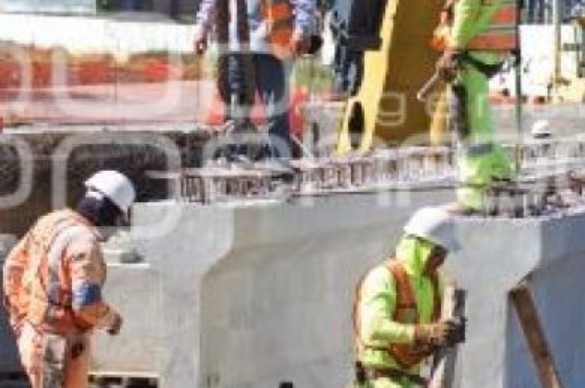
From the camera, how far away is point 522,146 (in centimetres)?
2378

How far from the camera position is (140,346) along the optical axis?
66.5 ft

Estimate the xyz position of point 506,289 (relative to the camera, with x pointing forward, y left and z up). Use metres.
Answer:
(16.17, -1.02, -0.46)

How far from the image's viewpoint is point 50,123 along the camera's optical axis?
3358 centimetres

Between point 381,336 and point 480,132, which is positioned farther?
point 480,132

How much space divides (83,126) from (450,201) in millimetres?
14210

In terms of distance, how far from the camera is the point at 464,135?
16874 millimetres

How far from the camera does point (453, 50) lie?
16.5 meters

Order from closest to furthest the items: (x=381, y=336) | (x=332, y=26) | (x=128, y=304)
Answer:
1. (x=381, y=336)
2. (x=128, y=304)
3. (x=332, y=26)

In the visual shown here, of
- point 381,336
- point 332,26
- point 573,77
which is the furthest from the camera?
point 573,77

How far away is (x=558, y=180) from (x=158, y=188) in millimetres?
11445

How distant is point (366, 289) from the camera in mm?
14157

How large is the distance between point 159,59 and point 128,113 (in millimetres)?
10939

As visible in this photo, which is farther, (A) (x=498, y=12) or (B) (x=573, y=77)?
(B) (x=573, y=77)

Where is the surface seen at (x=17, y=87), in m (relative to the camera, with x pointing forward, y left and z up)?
(35.08, 2.86, 1.11)

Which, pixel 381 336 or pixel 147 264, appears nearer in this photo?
pixel 381 336

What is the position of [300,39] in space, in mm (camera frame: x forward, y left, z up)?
(19535, -48, 895)

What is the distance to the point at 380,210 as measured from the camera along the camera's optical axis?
59.1ft

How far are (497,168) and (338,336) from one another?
1545 mm

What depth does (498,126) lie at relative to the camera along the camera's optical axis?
4214cm

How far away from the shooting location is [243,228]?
15765 mm

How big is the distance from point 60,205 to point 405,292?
15506 millimetres

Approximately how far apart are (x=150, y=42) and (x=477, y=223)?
6053cm
